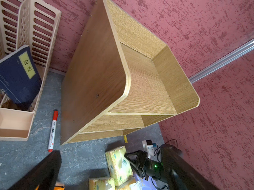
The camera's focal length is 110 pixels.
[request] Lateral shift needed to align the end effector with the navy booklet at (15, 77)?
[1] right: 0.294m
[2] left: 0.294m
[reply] 2
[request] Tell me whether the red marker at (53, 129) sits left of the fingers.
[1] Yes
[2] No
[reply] 1
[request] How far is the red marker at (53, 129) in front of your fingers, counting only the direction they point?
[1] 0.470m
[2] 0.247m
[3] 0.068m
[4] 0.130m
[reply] 2
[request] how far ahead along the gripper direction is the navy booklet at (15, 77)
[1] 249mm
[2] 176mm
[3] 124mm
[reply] 1
